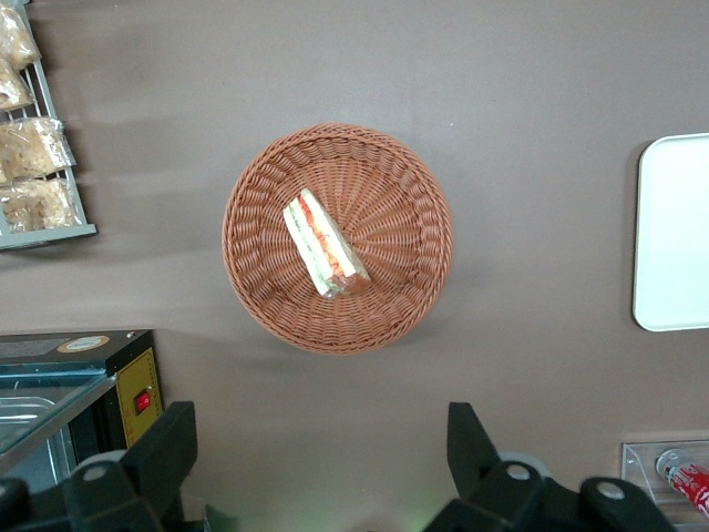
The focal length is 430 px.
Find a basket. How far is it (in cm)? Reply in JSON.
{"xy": [410, 200], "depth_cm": 56.8}
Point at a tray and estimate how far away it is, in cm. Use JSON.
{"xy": [675, 232], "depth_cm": 57.8}
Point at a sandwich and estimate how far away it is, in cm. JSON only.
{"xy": [324, 246], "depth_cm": 50.6}
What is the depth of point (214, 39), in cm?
54.9
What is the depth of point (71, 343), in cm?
58.8
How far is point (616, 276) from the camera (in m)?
0.595
